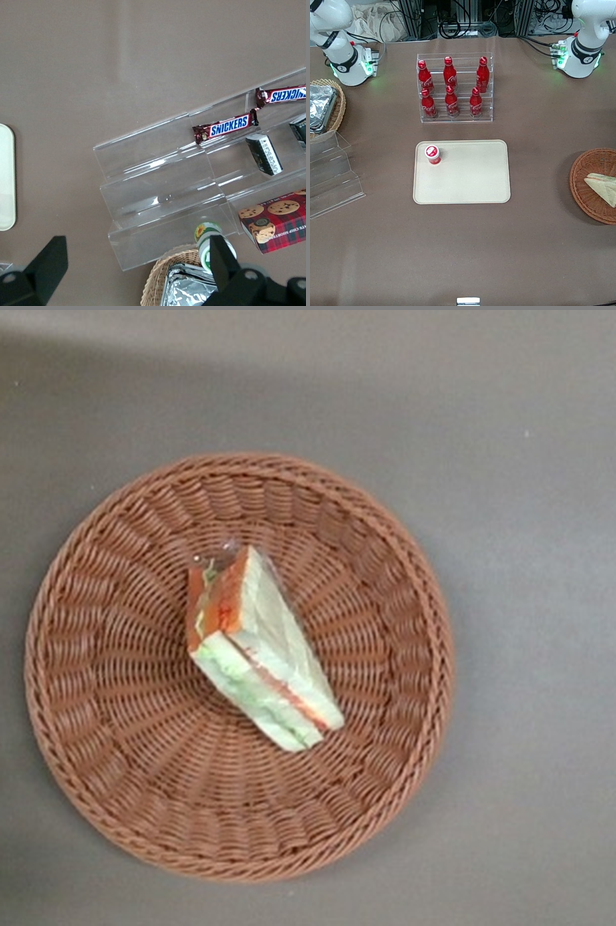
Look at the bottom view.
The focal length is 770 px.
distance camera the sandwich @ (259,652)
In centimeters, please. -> That's 46.1cm.
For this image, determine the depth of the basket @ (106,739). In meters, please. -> Approximately 0.563m.
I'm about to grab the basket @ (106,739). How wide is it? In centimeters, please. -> Around 29.4cm across.
